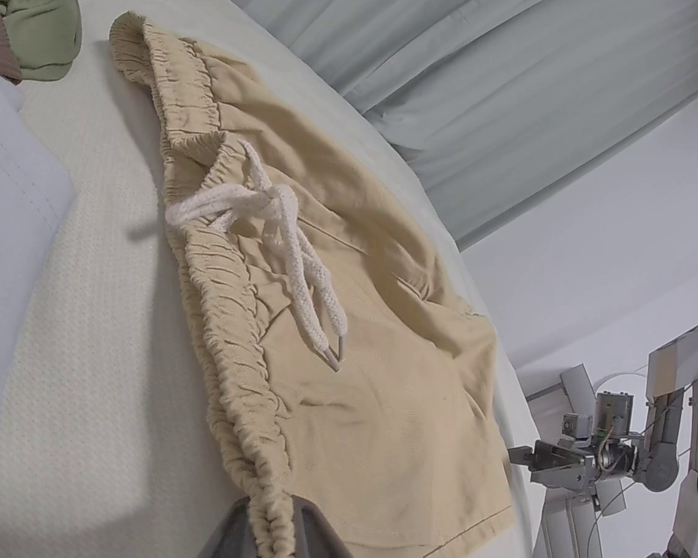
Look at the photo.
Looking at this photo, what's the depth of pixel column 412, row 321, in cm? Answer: Pixel column 412, row 321 sits about 28.9 centimeters away.
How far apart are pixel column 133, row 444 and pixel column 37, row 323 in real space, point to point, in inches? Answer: The distance is about 1.8 inches.
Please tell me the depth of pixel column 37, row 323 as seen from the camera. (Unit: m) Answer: About 0.062 meters.
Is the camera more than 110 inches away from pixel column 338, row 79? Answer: no
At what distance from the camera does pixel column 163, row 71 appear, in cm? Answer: 13.3 centimeters or so.
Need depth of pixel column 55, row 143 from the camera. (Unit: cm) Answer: Roughly 9.4 centimeters from the viewpoint.
